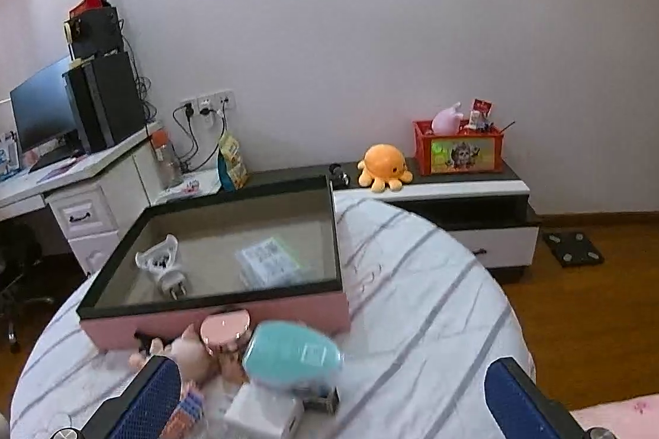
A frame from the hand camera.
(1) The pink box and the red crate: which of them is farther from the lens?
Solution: The red crate.
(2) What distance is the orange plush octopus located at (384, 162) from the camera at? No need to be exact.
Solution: 1.2 metres.
